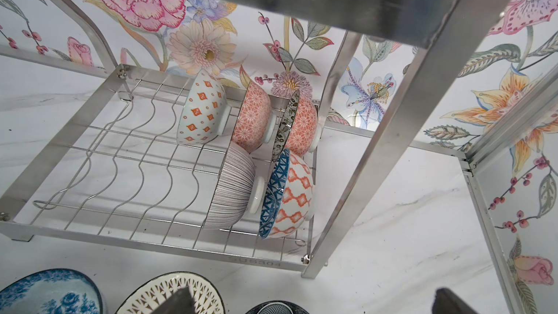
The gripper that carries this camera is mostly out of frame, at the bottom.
- the blue-floral bowl seen at (48, 311) fingertip range (centimeters): 36.3
- the dish rack seen at (121, 187) fingertip range (centimeters): 41.0
